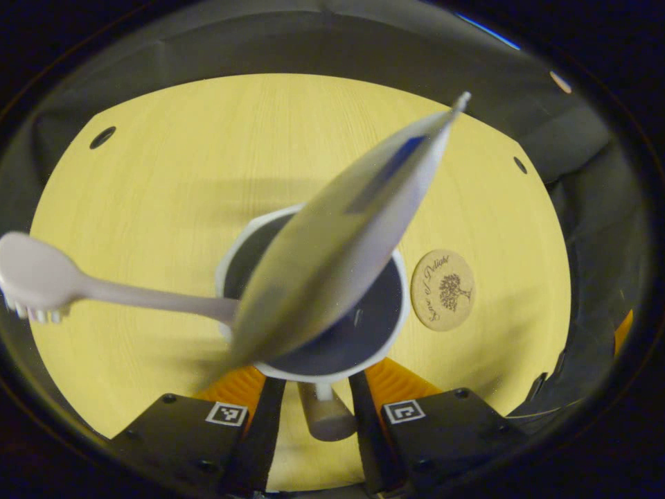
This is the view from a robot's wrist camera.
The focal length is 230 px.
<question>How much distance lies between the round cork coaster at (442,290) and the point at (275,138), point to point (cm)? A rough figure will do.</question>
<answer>29</answer>
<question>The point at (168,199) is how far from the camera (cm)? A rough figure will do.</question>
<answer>19</answer>
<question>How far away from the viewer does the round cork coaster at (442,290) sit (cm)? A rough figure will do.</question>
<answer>24</answer>
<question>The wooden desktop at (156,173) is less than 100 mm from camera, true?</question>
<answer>no</answer>
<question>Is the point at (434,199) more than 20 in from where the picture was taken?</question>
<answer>no</answer>
